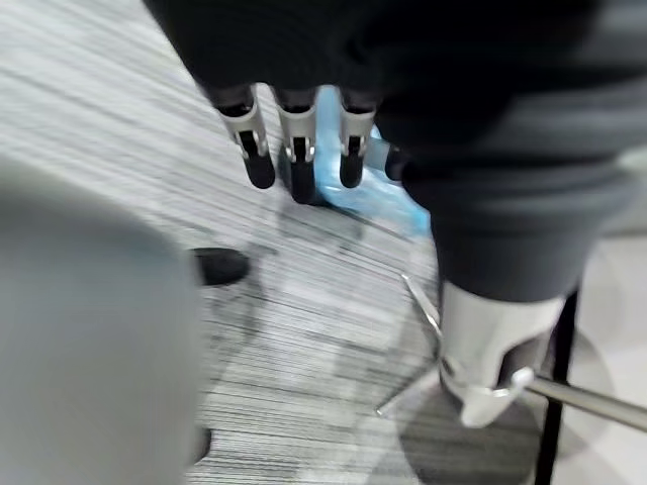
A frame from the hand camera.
Q: the point at x=37, y=41 further than 20 centimetres from cam
Options: Yes | No
A: Yes
Q: Is the point at x=91, y=142 nearer the camera than the point at x=528, y=448, or is it the reverse?
Options: the point at x=91, y=142 | the point at x=528, y=448
A: the point at x=91, y=142
Q: How far back from the lens is the point at x=317, y=66?
Options: 5 centimetres | 6 centimetres | 3 centimetres
A: 6 centimetres
Q: What's the 3D distance the point at x=528, y=448 to the point at x=34, y=90?
Options: 203 centimetres | 95 centimetres | 65 centimetres | 139 centimetres
A: 139 centimetres
Q: Not the pixel distance, the real one: how far is the point at x=460, y=377 from the point at x=412, y=386?
Options: 116 centimetres | 67 centimetres
A: 67 centimetres
